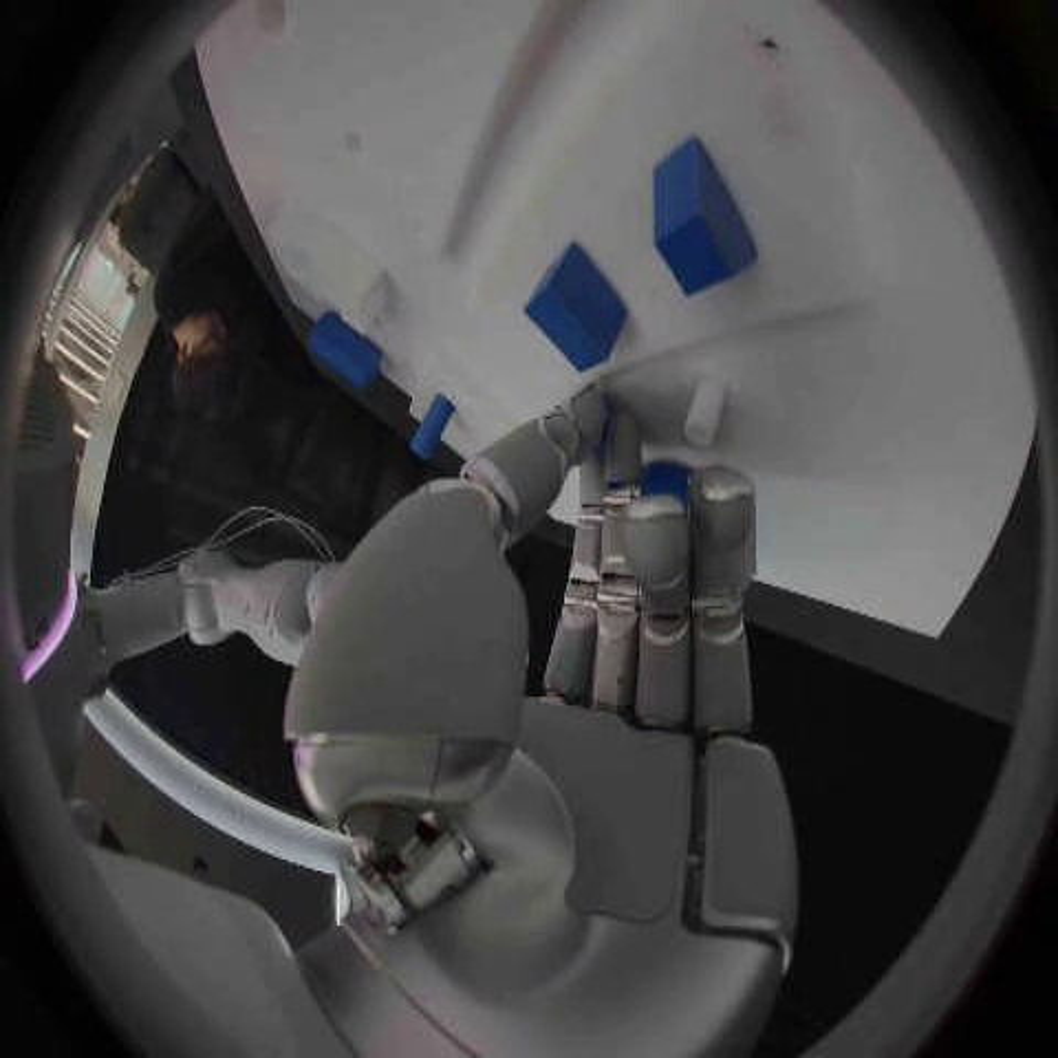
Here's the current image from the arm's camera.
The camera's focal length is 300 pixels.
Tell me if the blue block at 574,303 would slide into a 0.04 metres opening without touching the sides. Yes
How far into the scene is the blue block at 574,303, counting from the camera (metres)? It's roughly 0.060 metres from the lens.
